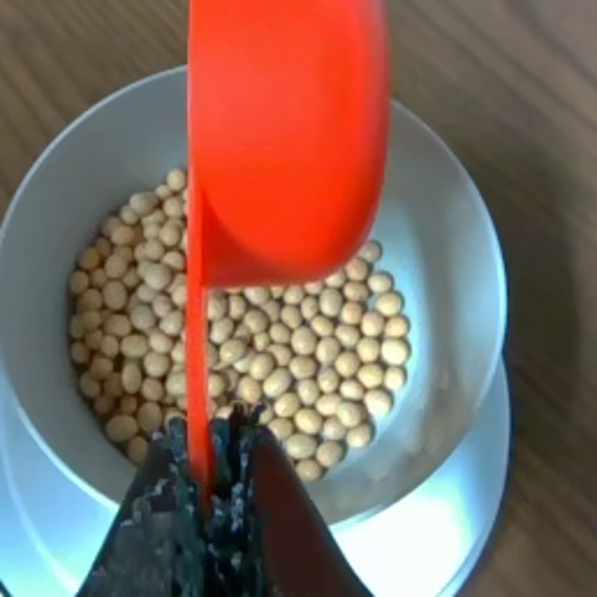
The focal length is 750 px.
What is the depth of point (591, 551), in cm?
22.0
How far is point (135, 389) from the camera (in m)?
0.197
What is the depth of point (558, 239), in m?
0.261
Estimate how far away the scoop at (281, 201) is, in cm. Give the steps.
Physical span ≈ 2.6 cm
Opposite edges: (191, 200), (377, 203)
Span in pixels = √((377 - 191)² + (203 - 200)²) = 186 px
Depth = focal length · physical span / span in pixels = 750 · 2.6 / 186 = 10.5 cm
